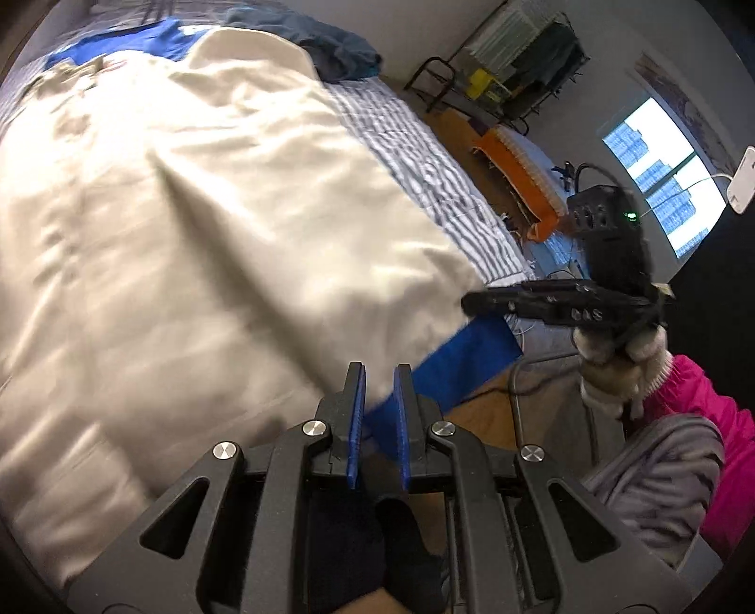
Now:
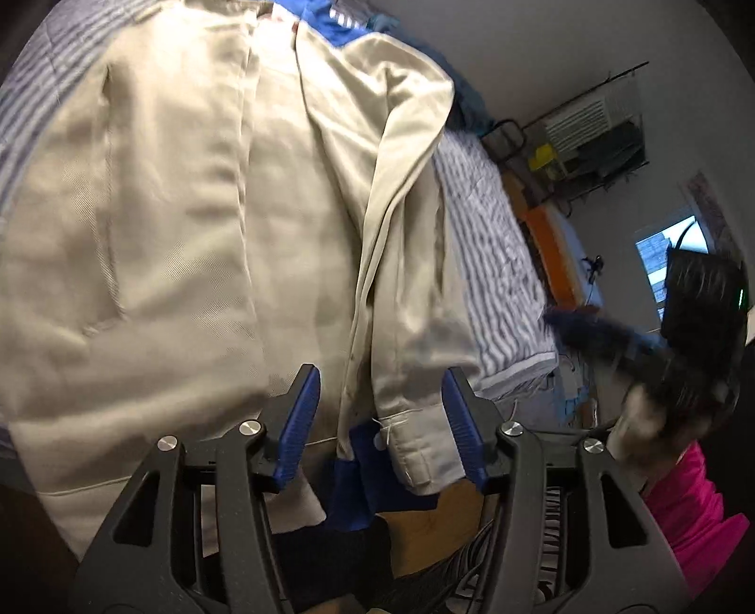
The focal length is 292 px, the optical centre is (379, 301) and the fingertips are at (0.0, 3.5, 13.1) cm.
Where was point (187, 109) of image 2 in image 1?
[32, 195]
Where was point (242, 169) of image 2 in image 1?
[71, 223]
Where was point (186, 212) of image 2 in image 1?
[32, 282]
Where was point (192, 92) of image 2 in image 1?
[36, 180]
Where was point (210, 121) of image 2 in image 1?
[47, 197]
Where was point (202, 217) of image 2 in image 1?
[40, 281]
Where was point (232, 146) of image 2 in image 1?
[58, 211]
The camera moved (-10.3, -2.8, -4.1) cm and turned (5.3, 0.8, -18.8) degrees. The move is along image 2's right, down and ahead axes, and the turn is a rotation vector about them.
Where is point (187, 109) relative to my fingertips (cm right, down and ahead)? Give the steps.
In image 1: (32, 195)
Lens distortion: too large to triangulate
Depth ≈ 12.8 cm
Right of the camera ≈ -12.5 cm
Down from the camera ≈ -12.5 cm
From the fingertips = (right, down, depth) - fingertips = (-12.5, -12.5, 12.8) - (0.0, 3.5, 13.1) = (-12.5, -16.0, -0.3) cm
Between the fingers? no
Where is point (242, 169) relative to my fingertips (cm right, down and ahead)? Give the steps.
In image 1: (71, 223)
Lens distortion: too large to triangulate
Depth ≈ 15.4 cm
Right of the camera ≈ -8.5 cm
Down from the camera ≈ -8.2 cm
From the fingertips = (right, down, depth) - fingertips = (-8.5, -8.2, 15.4) - (0.0, 3.5, 13.1) = (-8.5, -11.7, 2.3) cm
Between the fingers? no
